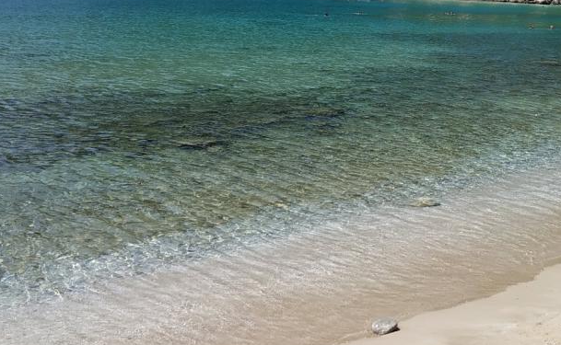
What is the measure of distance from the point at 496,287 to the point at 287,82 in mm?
15993

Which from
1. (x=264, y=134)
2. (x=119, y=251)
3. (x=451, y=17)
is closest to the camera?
(x=119, y=251)

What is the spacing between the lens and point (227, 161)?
13.0m

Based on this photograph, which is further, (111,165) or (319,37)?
(319,37)

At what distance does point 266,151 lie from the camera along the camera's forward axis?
1373 cm

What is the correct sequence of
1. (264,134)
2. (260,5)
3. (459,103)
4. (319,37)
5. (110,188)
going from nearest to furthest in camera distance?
1. (110,188)
2. (264,134)
3. (459,103)
4. (319,37)
5. (260,5)

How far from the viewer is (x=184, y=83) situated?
2206cm

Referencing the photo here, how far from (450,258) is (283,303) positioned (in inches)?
92.2

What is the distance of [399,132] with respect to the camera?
1536 centimetres

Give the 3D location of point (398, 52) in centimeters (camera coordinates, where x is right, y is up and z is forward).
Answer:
(590, 599, 3227)

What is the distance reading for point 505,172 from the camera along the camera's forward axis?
12.0 metres

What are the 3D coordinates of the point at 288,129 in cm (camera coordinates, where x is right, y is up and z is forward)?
(22, 104, 1570)

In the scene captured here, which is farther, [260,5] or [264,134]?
[260,5]

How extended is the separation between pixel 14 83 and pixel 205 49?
12529 mm

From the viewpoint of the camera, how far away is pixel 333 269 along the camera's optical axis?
814cm

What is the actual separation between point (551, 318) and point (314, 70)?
20016mm

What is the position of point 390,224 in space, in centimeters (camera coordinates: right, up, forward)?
(160, -73, 960)

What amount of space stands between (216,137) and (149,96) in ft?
18.0

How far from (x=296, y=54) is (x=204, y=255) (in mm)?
23231

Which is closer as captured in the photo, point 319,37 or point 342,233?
point 342,233

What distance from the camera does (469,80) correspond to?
2356cm

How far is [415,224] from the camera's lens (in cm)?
957

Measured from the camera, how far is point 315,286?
7.66m
